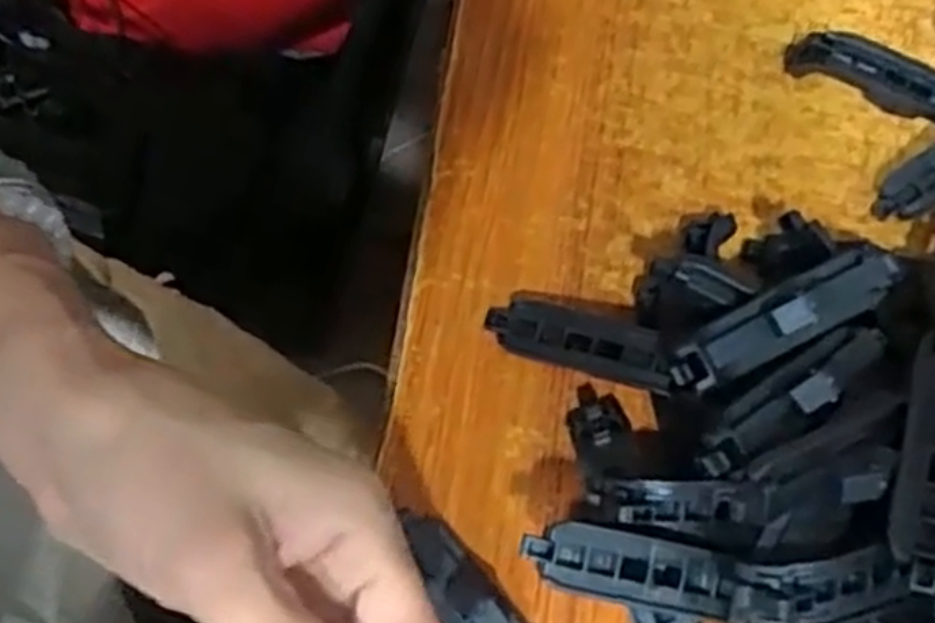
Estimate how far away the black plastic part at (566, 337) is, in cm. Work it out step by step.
Endpoints: (487, 312), (668, 357)
Actual size ≈ 5.7 cm
Size in pixels = sqrt((668 - 487)^2 + (357 - 312)^2) = 187 px
Focal length ≈ 990 px
Distance = focal length * actual size / size in pixels = 990 * 5.7 / 187 = 30.2 cm
